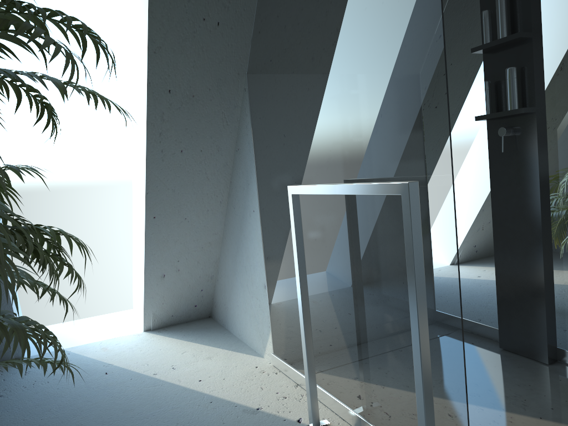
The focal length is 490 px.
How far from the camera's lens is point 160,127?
87.4 inches

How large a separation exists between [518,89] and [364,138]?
0.98 metres

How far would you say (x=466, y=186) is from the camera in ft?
8.02

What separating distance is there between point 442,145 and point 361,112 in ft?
1.14

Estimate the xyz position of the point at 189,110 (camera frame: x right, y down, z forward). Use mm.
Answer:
(-428, -465, 2224)

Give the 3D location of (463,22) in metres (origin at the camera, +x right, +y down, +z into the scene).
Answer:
(0.86, -0.91, 2.34)

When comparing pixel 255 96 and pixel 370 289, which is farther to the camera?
pixel 255 96

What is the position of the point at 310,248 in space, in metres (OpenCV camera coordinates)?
(0.10, 0.13, 1.86)

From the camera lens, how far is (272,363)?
2.36 m

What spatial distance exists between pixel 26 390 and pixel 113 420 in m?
0.66

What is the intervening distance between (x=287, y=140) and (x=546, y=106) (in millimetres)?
1071

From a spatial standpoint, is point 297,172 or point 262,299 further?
point 262,299

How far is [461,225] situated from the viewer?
2.51 m

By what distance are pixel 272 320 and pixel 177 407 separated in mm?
559

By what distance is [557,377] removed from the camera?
196cm

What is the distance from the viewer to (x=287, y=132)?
192cm

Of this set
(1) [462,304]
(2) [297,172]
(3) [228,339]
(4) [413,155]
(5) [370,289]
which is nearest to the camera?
(4) [413,155]

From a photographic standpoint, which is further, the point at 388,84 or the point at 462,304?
the point at 462,304

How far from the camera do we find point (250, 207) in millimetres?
2371

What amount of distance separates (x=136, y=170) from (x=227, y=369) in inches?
43.8

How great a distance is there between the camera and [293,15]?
5.78 ft

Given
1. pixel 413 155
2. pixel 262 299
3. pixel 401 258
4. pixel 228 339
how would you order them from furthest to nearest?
pixel 228 339 → pixel 262 299 → pixel 401 258 → pixel 413 155

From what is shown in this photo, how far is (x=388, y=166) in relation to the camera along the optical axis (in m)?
1.38
